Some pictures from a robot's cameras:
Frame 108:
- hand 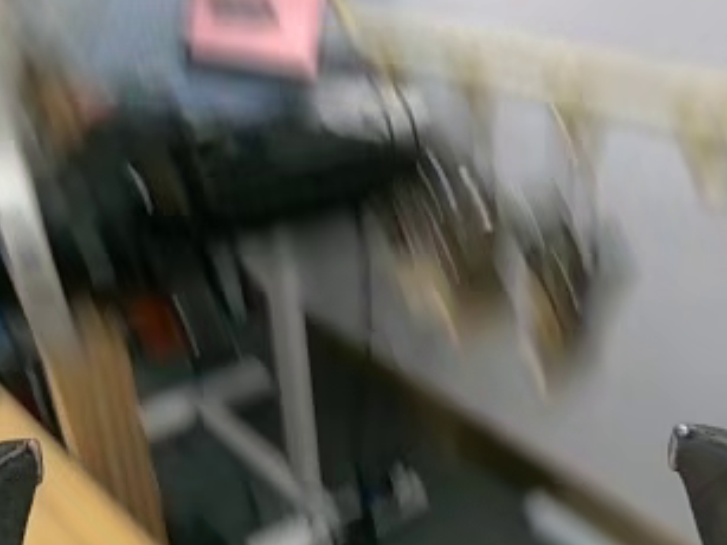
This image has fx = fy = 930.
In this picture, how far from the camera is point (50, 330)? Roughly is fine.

9 in

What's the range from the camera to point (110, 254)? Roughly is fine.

9 in

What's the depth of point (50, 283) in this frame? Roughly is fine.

9 in

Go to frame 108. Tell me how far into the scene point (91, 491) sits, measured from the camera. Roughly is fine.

21 in

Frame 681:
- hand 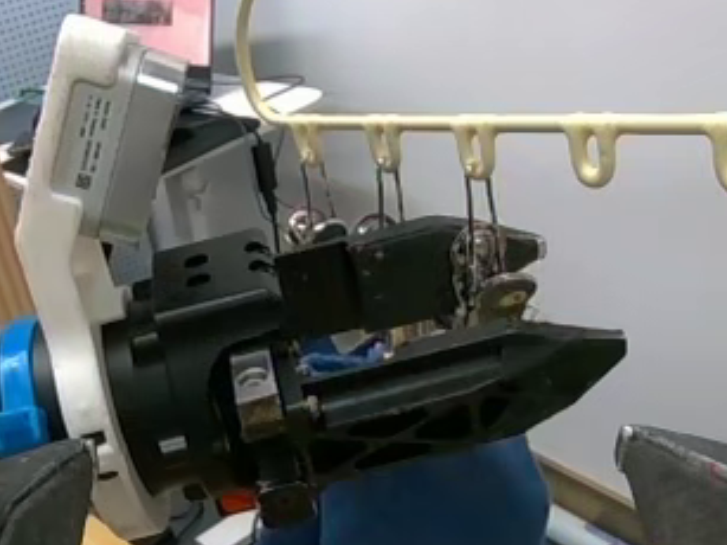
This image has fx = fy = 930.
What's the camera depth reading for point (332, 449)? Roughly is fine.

8 in

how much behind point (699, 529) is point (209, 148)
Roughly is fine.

42 in

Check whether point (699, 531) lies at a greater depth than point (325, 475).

nope

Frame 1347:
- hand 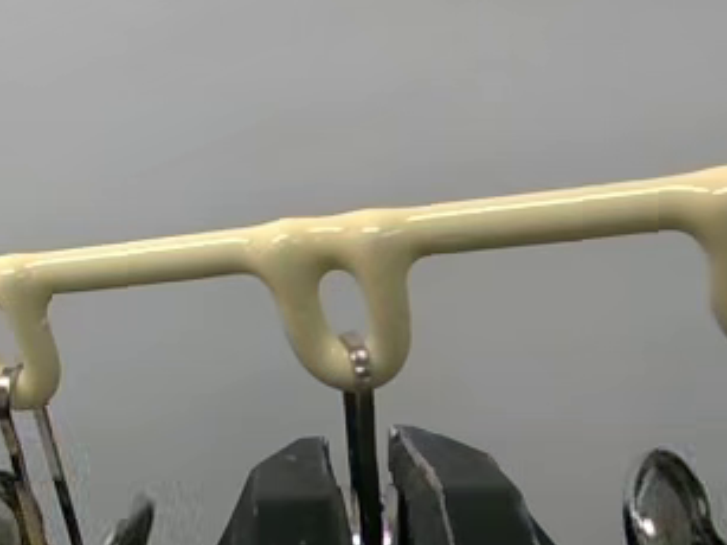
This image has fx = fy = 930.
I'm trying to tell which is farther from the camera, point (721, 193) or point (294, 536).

point (721, 193)

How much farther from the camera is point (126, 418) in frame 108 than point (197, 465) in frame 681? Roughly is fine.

14 in

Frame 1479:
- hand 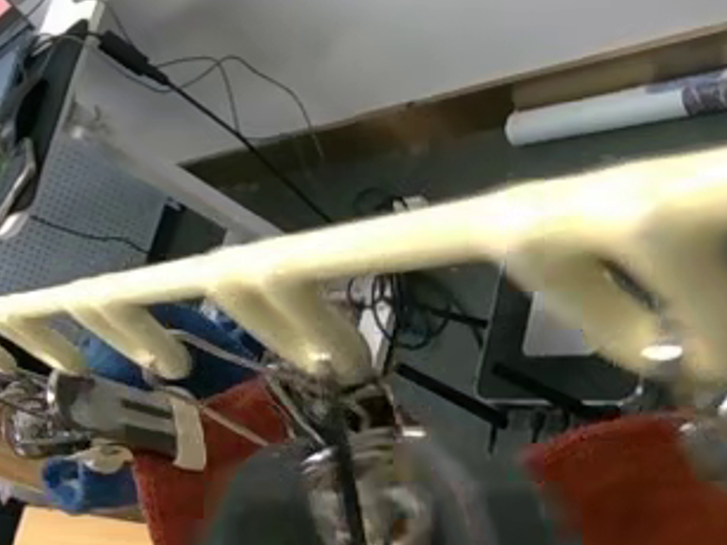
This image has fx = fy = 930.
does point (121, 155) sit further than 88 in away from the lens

nope

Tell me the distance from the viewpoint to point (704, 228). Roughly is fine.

3 in

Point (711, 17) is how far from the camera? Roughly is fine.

48 in

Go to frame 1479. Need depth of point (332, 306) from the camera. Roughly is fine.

4 in

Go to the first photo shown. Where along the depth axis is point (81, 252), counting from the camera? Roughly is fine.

9 in

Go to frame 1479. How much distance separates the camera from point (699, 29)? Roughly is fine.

48 in

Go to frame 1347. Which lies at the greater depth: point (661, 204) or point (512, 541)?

point (661, 204)

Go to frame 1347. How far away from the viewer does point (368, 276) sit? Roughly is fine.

4 in

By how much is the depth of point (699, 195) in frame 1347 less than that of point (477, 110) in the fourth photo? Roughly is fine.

55 in

